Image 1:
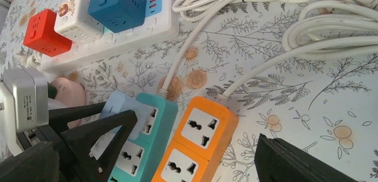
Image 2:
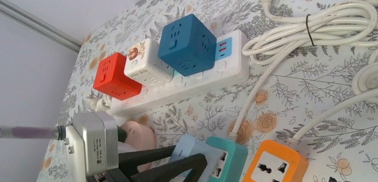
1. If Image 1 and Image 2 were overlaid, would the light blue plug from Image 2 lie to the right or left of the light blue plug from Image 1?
right
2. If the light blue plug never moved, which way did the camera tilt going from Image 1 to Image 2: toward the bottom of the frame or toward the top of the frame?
toward the top of the frame
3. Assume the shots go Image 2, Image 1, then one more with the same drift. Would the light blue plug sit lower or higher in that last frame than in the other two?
higher
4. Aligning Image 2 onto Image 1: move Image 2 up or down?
up
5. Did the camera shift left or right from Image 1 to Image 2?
left
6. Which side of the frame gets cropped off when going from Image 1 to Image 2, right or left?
right
